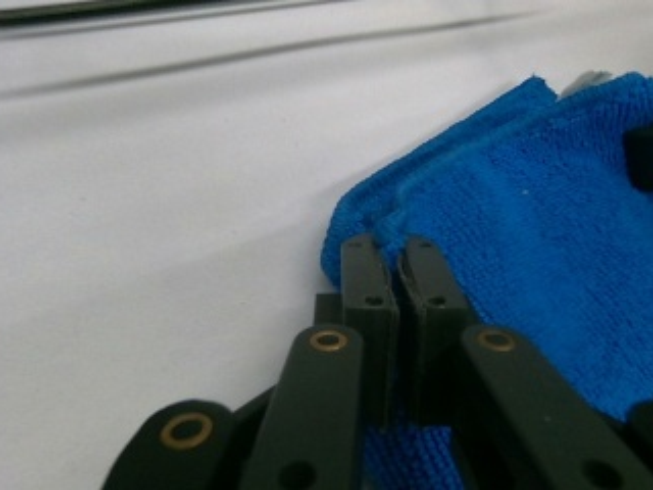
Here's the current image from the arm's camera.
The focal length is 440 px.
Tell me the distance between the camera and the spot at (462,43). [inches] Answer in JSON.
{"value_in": 6.7}
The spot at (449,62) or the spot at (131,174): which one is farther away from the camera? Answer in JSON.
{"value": "spot at (449,62)"}
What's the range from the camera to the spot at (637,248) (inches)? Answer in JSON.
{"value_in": 5.2}
